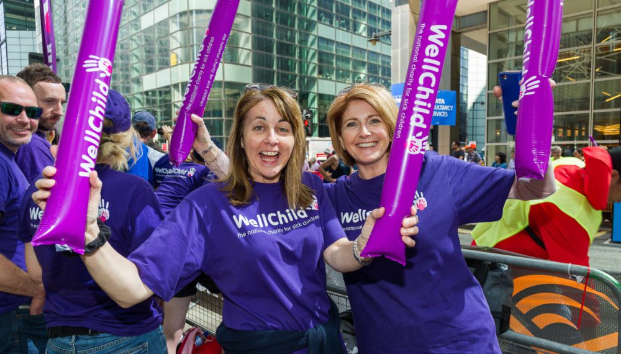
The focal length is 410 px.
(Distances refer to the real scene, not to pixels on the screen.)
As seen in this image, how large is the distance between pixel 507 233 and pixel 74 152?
117 inches

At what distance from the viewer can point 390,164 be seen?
153cm

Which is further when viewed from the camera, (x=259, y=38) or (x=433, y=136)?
(x=259, y=38)

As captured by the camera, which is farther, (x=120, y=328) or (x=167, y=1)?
(x=167, y=1)

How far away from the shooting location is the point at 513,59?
17234 millimetres

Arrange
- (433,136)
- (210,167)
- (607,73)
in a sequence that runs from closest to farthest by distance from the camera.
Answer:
(210,167), (607,73), (433,136)

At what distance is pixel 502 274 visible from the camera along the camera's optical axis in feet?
7.95

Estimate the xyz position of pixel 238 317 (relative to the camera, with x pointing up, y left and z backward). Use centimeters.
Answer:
(-56, 29, -165)

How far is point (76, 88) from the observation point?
1260 mm

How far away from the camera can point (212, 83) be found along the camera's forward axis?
257 centimetres

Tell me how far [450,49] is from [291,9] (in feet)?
66.0

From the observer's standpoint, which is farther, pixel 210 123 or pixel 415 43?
pixel 210 123

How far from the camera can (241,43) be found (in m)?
32.0

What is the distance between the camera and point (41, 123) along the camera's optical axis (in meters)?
3.34

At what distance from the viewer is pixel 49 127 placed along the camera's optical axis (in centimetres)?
344

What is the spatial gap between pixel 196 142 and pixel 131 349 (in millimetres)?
1399

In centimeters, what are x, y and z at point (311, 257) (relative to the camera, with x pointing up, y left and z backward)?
(-33, 0, -172)

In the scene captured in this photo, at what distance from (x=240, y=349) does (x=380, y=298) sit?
626mm

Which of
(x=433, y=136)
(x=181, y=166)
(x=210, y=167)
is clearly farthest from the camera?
(x=433, y=136)

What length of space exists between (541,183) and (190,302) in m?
3.47

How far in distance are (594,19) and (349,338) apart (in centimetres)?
1768

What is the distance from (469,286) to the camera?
1.81 meters

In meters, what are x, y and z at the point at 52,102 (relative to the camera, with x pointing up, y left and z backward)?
(0.61, 2.11, -3.37)
